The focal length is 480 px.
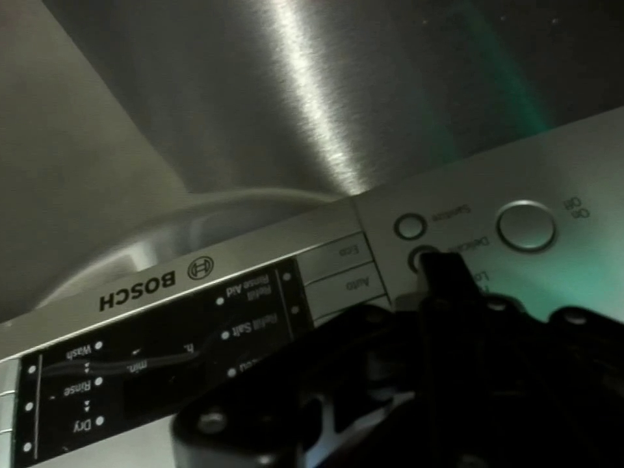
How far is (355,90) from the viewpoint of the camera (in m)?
0.279

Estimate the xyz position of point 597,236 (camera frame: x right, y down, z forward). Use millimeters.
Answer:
(106, 1, 169)

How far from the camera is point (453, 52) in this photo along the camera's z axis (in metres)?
0.275

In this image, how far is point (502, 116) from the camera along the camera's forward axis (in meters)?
0.233

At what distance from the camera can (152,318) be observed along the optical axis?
0.650 feet

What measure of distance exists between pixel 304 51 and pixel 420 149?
0.130 m

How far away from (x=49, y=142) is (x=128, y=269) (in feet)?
0.498

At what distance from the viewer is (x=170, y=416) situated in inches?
6.88

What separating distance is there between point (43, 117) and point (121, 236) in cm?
16.6

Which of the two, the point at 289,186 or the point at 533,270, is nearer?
the point at 533,270

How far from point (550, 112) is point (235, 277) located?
0.554 feet

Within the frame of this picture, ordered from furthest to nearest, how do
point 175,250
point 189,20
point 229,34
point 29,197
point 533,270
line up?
point 189,20, point 229,34, point 29,197, point 175,250, point 533,270

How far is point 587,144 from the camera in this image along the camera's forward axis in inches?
7.52

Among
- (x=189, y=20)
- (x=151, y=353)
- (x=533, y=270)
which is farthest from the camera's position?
(x=189, y=20)

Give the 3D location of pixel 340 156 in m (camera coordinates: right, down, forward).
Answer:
(0.015, -0.040, 0.248)

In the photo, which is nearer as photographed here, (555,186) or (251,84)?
(555,186)

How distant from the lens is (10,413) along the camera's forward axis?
0.193 m

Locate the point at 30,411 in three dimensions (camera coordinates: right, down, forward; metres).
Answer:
(-0.107, 0.068, 0.192)

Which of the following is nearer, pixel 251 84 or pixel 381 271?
pixel 381 271

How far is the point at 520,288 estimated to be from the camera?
0.166 metres

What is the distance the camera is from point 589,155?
7.41 inches

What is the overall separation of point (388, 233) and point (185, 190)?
0.129 meters

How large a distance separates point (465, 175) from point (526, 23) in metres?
0.140
